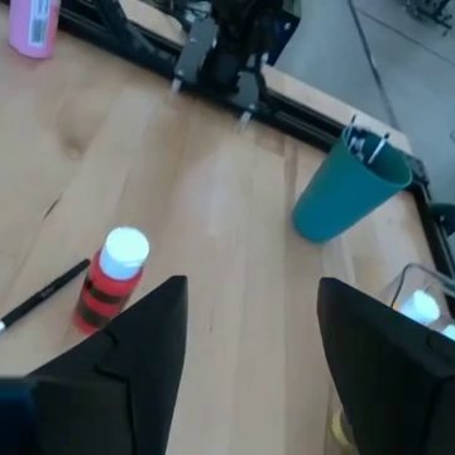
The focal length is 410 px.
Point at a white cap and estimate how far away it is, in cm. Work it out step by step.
Position in the image: (124, 253)
Edges: (114, 278), (134, 227)
Apparent size = sqrt((134 - 114)^2 + (278 - 227)^2) = 55 px
True size ≈ 3.4 cm
Distance from the camera = focal length * true size / apparent size = 410 * 3.4 / 55 = 25.3 cm
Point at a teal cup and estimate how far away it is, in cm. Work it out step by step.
Position in the image: (351, 185)
Edges: (318, 171), (375, 209)
Apparent size = sqrt((375 - 318)^2 + (209 - 171)^2) = 69 px
True size ≈ 7.1 cm
Distance from the camera = focal length * true size / apparent size = 410 * 7.1 / 69 = 42.2 cm
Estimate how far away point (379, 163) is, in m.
0.451
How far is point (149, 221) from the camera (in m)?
0.402
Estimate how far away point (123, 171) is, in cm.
43.0
